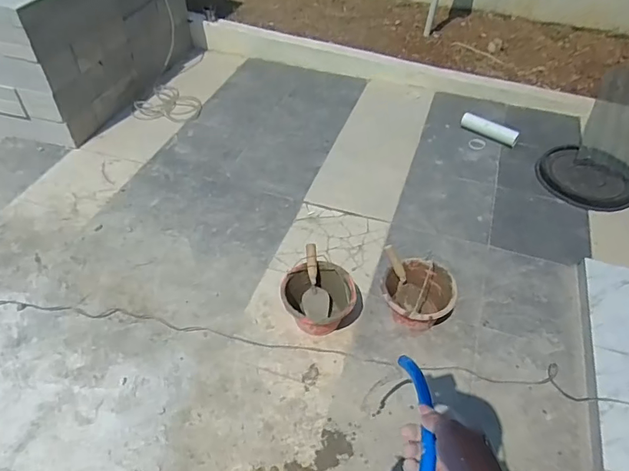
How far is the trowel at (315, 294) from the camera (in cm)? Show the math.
Edge pixels: (315, 245), (308, 318)
Real size ≈ 25.7 cm
Apparent size = √((315 − 308)² + (318 − 245)²) = 73 px
Focal length ≈ 470 px
Distance = focal length × real size / apparent size = 470 × 25.7 / 73 = 165.5 cm
